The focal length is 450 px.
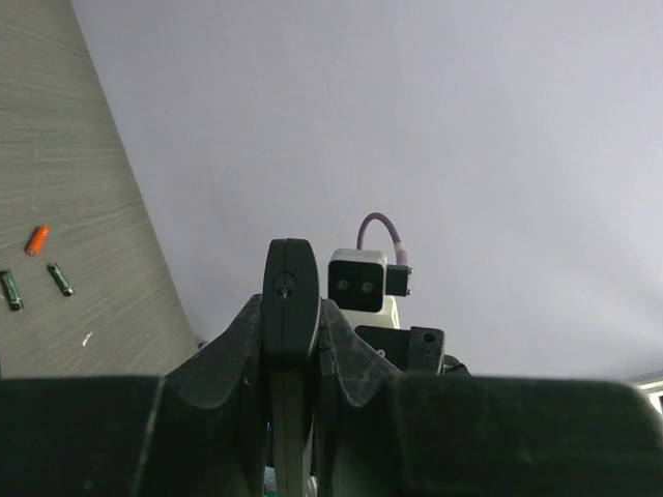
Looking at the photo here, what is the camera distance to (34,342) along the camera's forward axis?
1.449 ft

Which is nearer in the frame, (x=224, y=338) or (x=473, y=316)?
(x=224, y=338)

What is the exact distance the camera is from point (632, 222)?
2.703ft

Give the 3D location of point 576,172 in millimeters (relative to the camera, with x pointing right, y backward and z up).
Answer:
(422, -804, 132)

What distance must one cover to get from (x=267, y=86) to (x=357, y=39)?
0.168 metres

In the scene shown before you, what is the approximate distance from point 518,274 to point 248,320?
0.811m

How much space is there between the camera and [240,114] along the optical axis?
2.523 ft

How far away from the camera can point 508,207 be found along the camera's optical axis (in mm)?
815

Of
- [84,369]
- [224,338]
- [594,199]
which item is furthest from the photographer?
[594,199]

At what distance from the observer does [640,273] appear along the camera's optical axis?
2.768 ft

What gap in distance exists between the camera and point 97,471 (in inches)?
1.14

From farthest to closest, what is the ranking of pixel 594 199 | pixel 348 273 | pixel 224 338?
1. pixel 594 199
2. pixel 348 273
3. pixel 224 338

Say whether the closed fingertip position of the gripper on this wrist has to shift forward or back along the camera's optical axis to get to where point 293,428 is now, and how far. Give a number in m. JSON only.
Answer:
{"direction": "back", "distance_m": 0.041}

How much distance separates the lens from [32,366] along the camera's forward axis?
43.1cm

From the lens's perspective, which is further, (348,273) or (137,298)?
(137,298)

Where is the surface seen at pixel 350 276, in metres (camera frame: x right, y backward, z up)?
(0.014, -0.336, -0.021)

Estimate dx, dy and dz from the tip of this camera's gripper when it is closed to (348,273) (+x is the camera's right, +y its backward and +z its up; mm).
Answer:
(27, -187, 0)

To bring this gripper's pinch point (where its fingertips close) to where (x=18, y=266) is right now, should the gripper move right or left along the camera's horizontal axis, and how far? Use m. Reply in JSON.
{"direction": "left", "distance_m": 0.319}

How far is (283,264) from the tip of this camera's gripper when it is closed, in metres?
0.041

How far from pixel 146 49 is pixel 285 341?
2.625 ft

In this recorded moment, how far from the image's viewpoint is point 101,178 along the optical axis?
2.157 feet

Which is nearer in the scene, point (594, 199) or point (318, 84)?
point (318, 84)

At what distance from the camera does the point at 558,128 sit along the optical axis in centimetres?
78.8

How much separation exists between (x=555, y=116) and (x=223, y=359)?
2.748 feet

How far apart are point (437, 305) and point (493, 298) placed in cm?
10.3

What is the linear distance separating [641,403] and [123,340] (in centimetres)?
65.3

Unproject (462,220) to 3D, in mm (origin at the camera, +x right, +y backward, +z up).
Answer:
(232, -819, 51)
